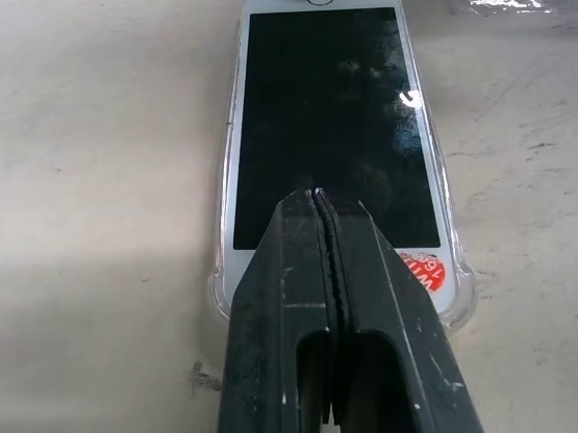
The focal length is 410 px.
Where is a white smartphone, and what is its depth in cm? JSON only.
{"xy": [329, 115], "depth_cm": 12.3}
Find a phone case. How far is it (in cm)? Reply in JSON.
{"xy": [424, 265], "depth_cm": 10.0}
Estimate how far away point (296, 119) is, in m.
0.123
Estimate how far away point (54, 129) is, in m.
0.141
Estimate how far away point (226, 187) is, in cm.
11.4
